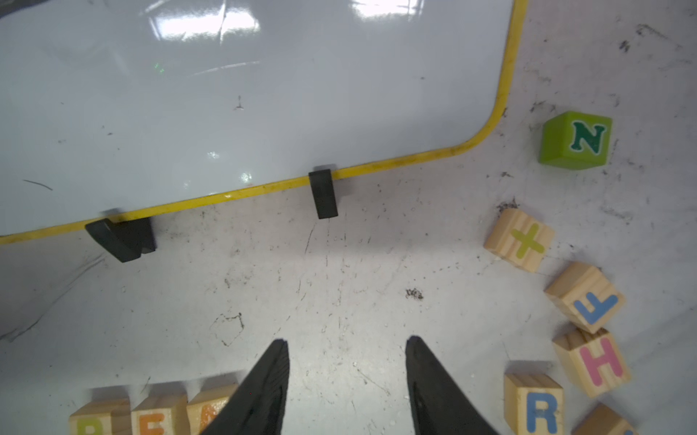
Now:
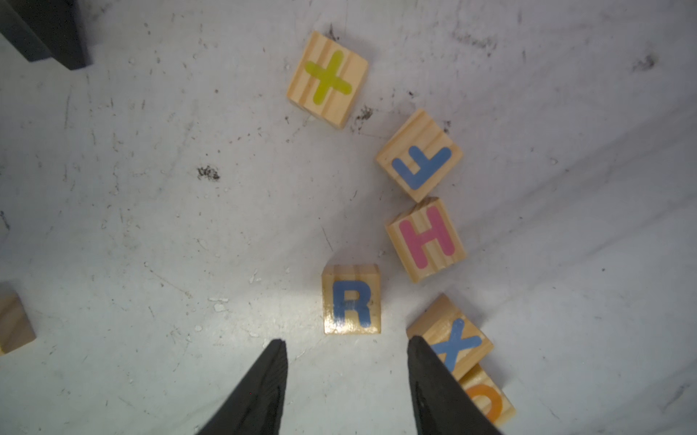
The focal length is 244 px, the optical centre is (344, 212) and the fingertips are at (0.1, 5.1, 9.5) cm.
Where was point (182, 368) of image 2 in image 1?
out of view
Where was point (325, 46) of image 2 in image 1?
[525, 220]
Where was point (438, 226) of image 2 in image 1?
[610, 353]
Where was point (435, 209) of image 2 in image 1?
[607, 340]
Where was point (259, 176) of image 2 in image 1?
[454, 299]
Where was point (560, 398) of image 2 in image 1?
out of view
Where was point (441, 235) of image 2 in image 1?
[613, 360]
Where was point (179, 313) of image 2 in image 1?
[377, 408]
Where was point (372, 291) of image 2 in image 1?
[558, 402]
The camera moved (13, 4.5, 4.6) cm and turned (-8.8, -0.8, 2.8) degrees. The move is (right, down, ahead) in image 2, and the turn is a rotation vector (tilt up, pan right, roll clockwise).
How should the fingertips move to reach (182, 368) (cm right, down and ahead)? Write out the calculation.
Match in image 1: out of view, so can't triangulate
Depth by eye ~ 14.9 cm
Right of the camera ~ -9.9 cm
Down from the camera ~ 8.9 cm
Offset = (right, down, depth) - fingertips = (-9.9, 8.9, 14.9) - (0.1, 5.1, 9.5) = (-10.0, 3.8, 5.4) cm
Between the fingers? no
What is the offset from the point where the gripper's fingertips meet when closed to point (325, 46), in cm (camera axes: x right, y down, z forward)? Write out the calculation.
Match in image 1: (525, 220)
Lens distortion: small
With the camera's turn undone = (525, 220) rotated by (8.8, 0.8, -2.8) degrees = (531, 173)
Disparity in x = 531 - 325 = 206 px
Pixels from centre = 531 - 344 = 187 px
Depth = (focal length * move right - pixels from centre * move ahead) / disparity = (244 * 13 - 187 * 4.6) / 206 = (3172 - 860.2) / 206 = 2311.8 / 206 = 11.2 cm
Right of the camera ~ -0.9 cm
Down from the camera ~ -7.1 cm
Offset = (right, down, depth) - fingertips = (-0.9, -7.1, 11.2) - (0.1, 5.1, 9.5) = (-1.0, -12.2, 1.7) cm
Between the fingers? no
